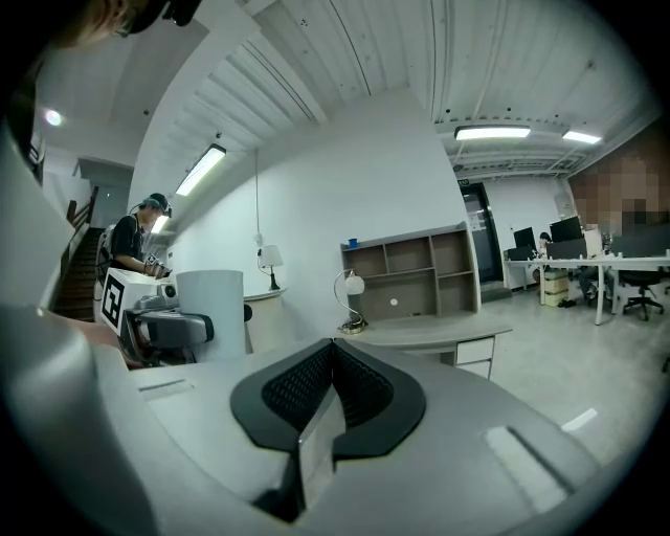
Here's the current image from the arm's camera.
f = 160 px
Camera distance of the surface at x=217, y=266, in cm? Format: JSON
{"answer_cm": 203.4}
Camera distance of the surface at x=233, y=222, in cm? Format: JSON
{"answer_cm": 186.1}
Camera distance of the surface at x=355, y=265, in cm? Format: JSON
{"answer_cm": 124.8}
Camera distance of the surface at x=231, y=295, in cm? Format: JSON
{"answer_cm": 15.5}
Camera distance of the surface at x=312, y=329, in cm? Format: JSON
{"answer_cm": 142.1}
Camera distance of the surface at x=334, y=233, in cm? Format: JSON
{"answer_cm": 132.4}
